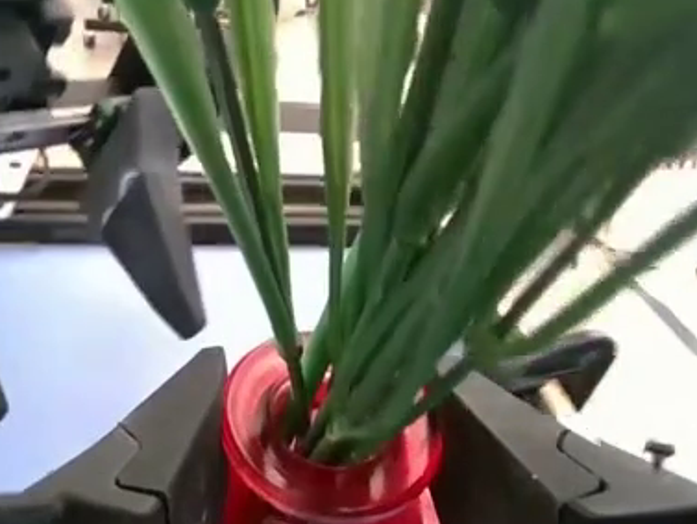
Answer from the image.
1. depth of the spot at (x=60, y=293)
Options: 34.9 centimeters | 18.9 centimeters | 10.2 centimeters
34.9 centimeters
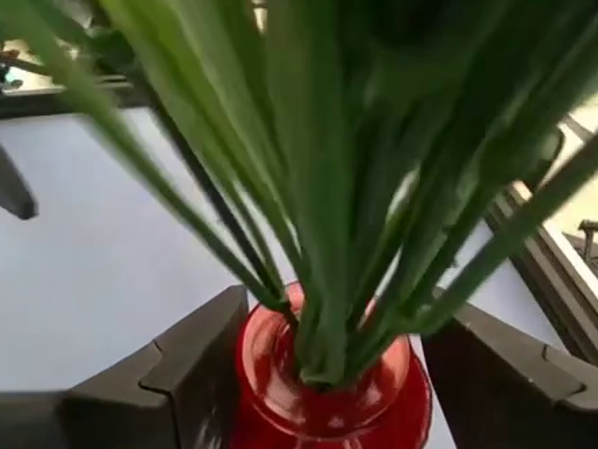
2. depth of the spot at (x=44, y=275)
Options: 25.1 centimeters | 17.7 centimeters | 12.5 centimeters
25.1 centimeters
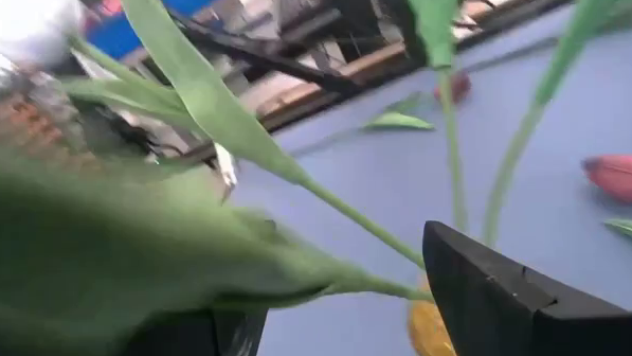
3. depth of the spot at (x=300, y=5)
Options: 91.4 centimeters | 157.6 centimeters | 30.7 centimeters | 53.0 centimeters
91.4 centimeters
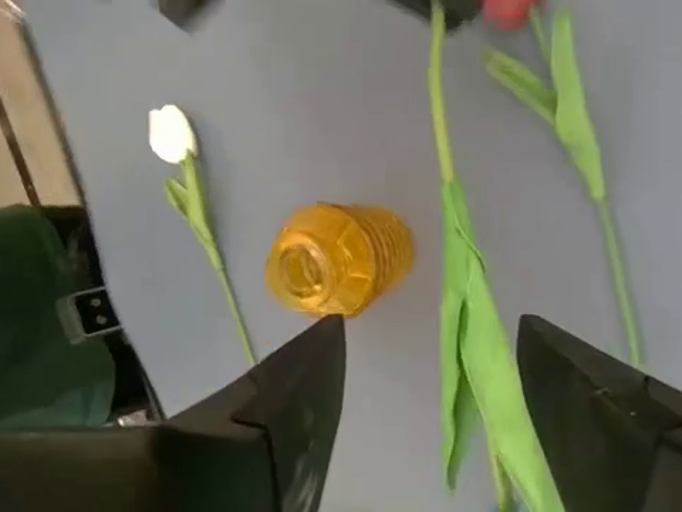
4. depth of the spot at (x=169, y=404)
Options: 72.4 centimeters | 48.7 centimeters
48.7 centimeters
